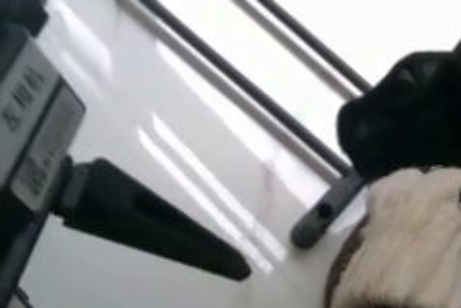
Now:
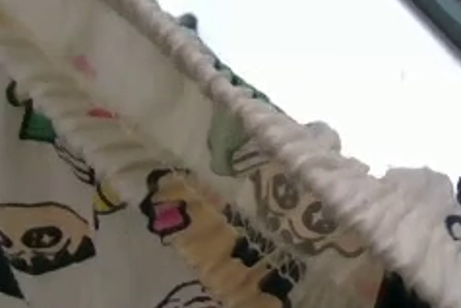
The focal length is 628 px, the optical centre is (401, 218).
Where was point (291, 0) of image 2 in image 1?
out of view
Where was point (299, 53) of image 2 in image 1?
out of view
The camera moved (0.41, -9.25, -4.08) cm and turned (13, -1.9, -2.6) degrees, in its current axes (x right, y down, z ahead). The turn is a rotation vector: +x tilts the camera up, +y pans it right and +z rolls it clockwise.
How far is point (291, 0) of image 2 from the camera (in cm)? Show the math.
Same point in image 1: out of view, so can't triangulate
Estimated depth ≈ 136.6 cm
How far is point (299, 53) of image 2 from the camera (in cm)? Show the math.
Same point in image 1: out of view, so can't triangulate
Estimated depth ≈ 130.3 cm
